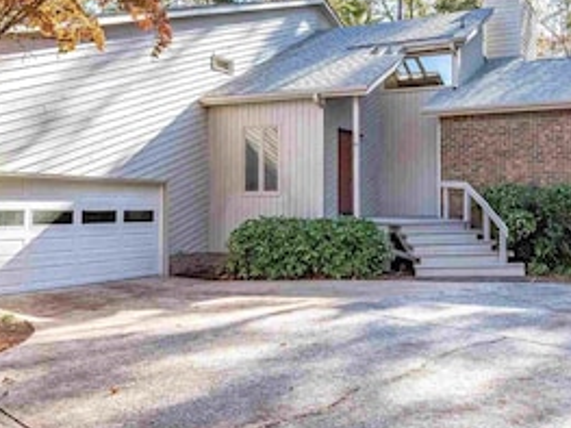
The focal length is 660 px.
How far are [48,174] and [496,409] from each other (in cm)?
782

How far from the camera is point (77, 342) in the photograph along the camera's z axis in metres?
6.60

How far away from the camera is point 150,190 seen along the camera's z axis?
1216 centimetres

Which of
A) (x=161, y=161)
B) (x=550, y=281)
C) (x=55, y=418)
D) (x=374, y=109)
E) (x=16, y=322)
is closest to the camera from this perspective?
(x=55, y=418)

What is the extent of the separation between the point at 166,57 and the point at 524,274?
7.46 m

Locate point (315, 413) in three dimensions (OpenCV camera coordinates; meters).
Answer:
(0.21, 1.26, 4.31)

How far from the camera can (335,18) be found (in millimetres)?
17393

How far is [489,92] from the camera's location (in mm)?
13232

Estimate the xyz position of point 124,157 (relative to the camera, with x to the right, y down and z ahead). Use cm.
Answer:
(-271, -100, 1148)

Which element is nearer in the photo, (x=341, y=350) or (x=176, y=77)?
(x=341, y=350)

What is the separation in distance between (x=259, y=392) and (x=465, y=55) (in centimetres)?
1150

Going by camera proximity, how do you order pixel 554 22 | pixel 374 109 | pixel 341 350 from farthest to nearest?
pixel 554 22, pixel 374 109, pixel 341 350

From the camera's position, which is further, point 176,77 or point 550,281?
point 176,77

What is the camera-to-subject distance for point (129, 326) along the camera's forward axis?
23.7ft

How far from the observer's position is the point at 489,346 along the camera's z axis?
5.83 metres

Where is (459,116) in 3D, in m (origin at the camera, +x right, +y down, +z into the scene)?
(3.56, -2.01, 13.16)

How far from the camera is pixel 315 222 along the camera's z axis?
36.8 ft

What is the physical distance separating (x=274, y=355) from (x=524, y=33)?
13.3 m

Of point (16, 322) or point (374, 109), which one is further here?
point (374, 109)

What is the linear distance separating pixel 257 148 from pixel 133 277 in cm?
331

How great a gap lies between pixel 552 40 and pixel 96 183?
21.7 m

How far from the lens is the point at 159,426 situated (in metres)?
4.20

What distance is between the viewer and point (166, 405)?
4.60 metres
